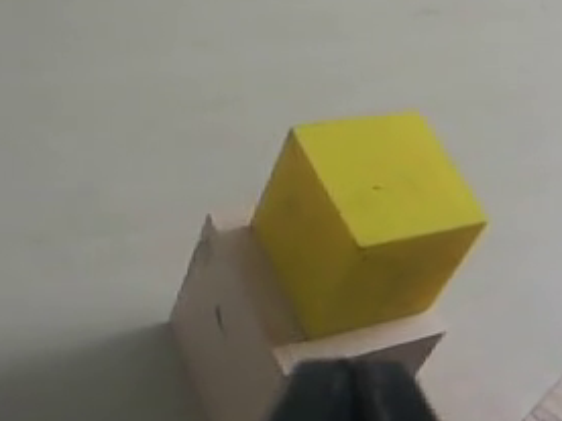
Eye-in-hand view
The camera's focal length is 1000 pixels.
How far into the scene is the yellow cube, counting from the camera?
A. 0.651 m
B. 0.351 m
B
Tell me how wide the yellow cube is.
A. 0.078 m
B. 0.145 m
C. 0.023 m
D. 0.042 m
A
